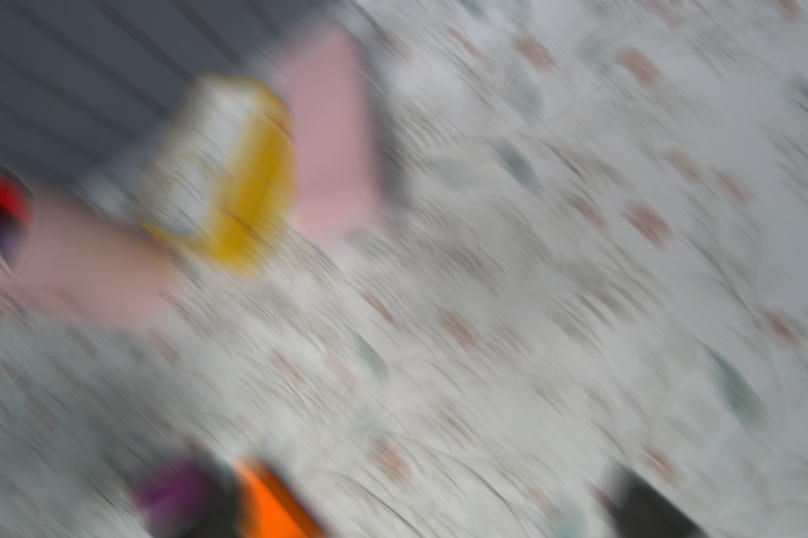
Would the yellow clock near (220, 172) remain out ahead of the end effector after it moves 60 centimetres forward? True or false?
False.
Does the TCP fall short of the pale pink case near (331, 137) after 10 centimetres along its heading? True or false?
True.
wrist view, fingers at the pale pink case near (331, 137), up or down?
Up.
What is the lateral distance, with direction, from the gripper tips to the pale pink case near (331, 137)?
7.8 centimetres to the left.
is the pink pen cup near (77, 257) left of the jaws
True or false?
True.
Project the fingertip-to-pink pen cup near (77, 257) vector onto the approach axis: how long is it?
Approximately 19.8 centimetres.
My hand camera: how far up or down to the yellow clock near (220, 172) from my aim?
2.3 centimetres up.
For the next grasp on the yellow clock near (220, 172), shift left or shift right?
Left.
